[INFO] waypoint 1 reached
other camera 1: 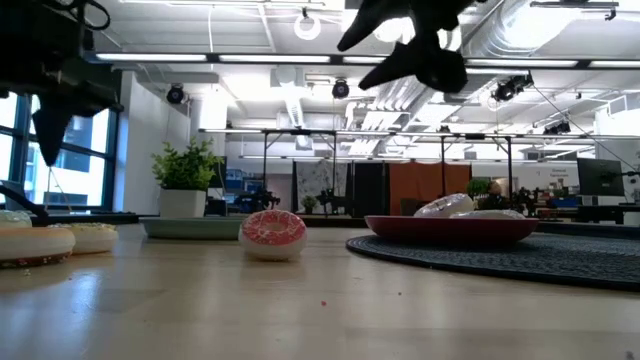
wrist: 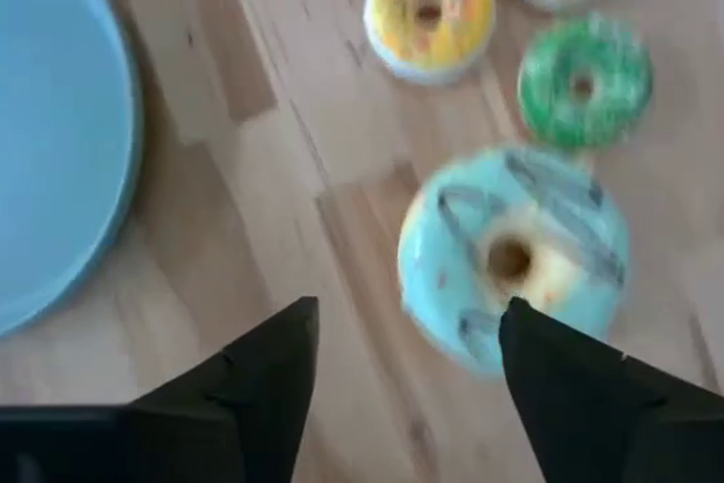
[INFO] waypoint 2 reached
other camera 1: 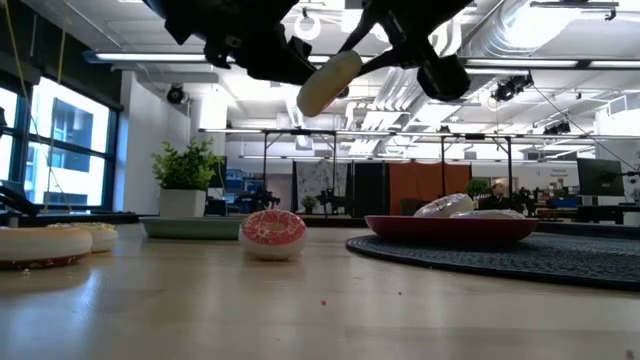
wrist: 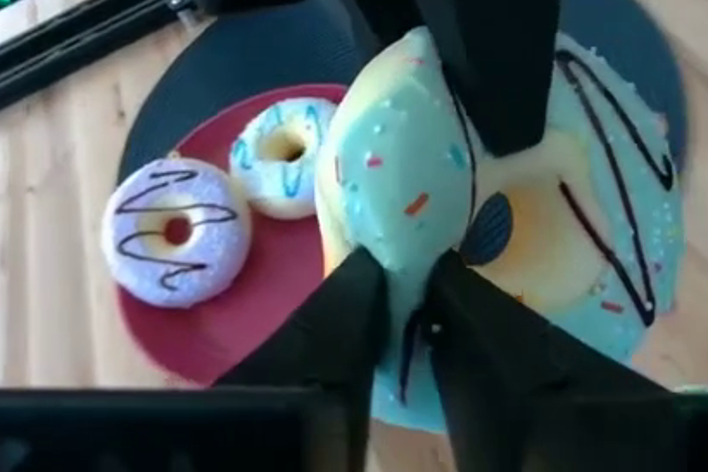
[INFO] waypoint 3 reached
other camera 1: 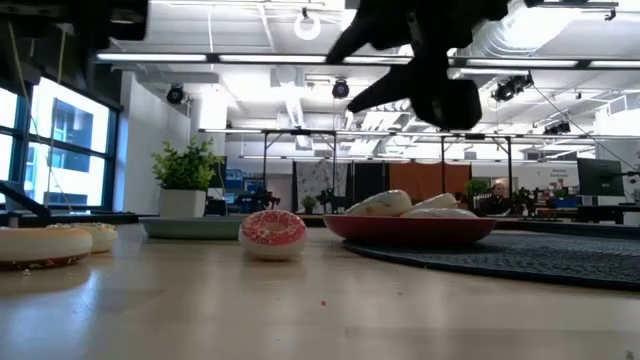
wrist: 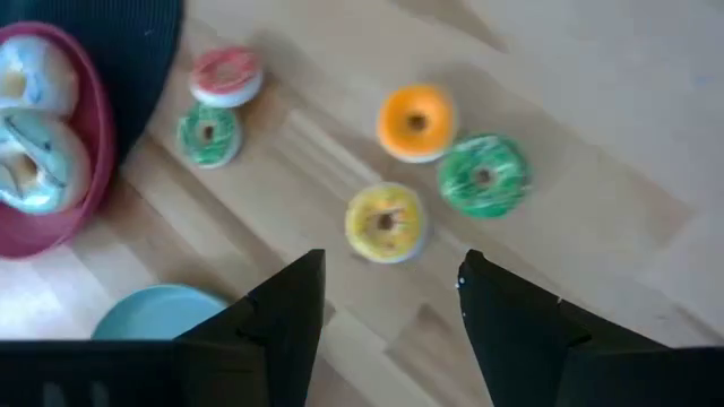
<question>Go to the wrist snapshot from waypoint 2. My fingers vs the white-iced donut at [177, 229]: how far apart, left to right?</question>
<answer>Probably 11.2 cm to the left.</answer>
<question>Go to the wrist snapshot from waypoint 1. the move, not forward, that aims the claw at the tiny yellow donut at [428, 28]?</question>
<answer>Correction is 0.8 cm to the right and 7.6 cm up.</answer>
